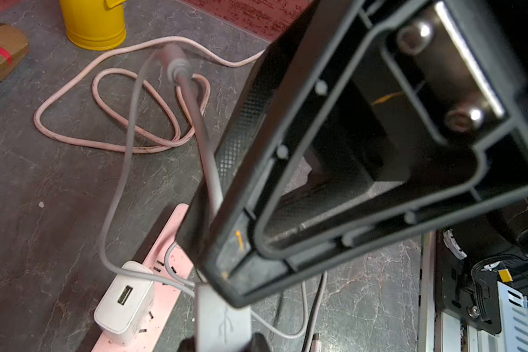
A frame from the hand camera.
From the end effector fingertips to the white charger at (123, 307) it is 144 mm.
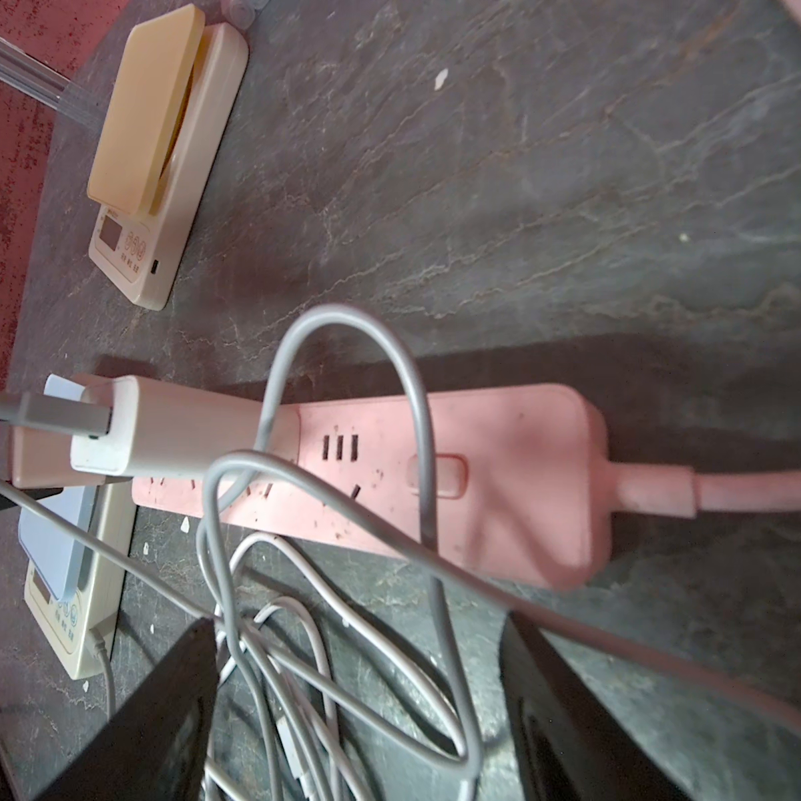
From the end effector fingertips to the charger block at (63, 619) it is 299 mm.
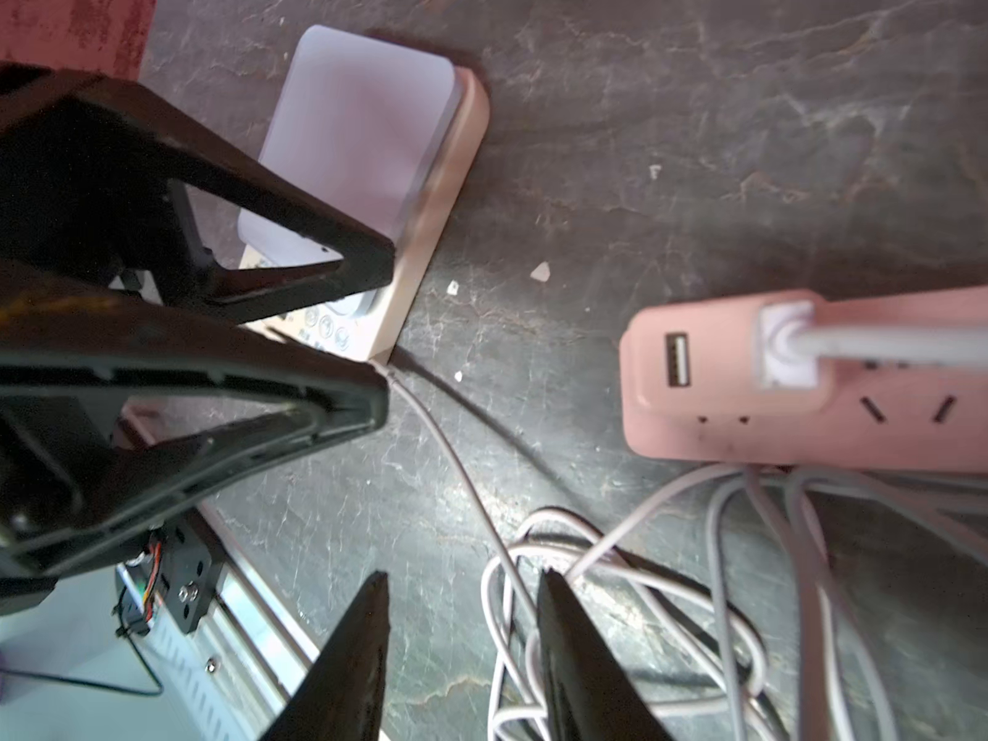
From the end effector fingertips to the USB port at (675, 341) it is 77 mm.
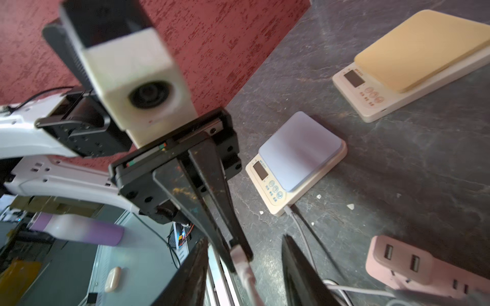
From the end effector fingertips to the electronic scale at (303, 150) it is 254 mm.
